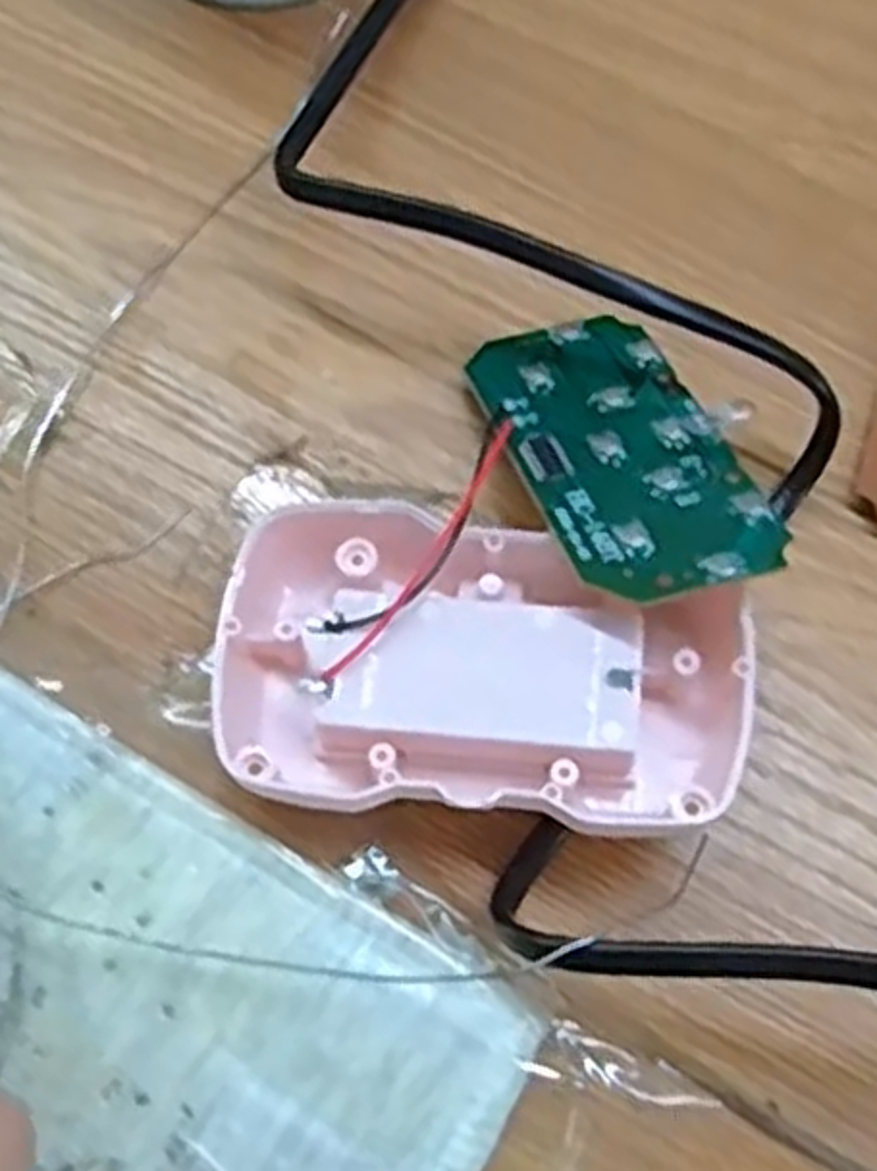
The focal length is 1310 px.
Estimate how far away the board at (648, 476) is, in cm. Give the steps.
Edge pixels: (526, 331), (706, 586)
True span ≈ 5.7 cm
Span in pixels = √((706 − 526)² + (586 − 331)²) = 312 px
Depth = focal length × true span / span in pixels = 1310 × 5.7 / 312 = 23.9 cm
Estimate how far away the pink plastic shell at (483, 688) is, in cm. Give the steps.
Edge pixels: (212, 644), (753, 692)
True span ≈ 9.5 cm
Span in pixels = √((753 − 212)² + (692 − 644)²) = 543 px
Depth = focal length × true span / span in pixels = 1310 × 9.5 / 543 = 22.9 cm
